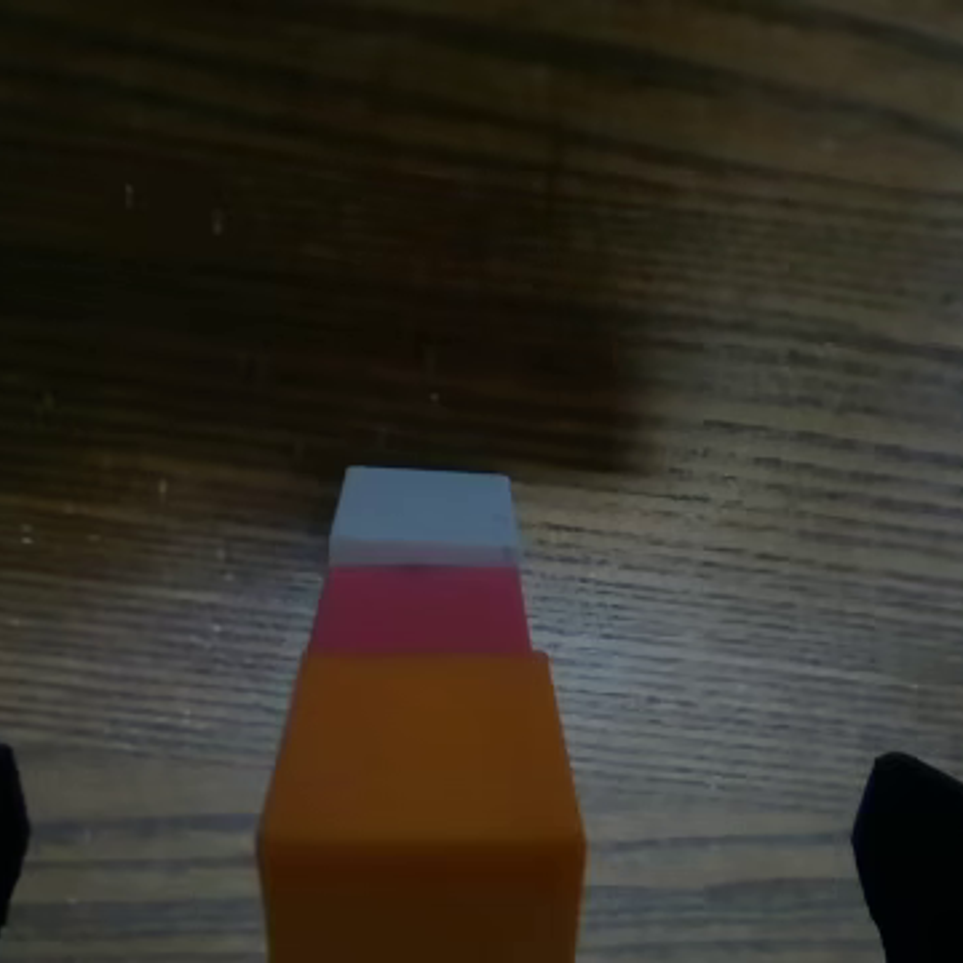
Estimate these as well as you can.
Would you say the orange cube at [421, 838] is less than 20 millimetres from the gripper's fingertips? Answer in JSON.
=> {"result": false}
